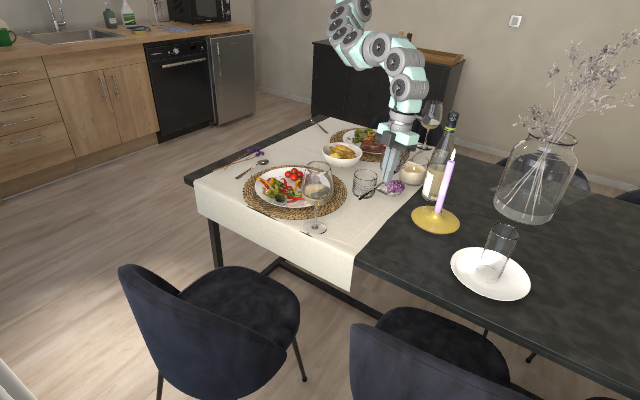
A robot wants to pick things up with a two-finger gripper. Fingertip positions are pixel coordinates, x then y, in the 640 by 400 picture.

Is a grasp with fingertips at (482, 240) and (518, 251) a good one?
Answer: Yes

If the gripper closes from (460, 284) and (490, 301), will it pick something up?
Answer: No

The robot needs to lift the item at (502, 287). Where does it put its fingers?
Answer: [[484, 234], [519, 248]]

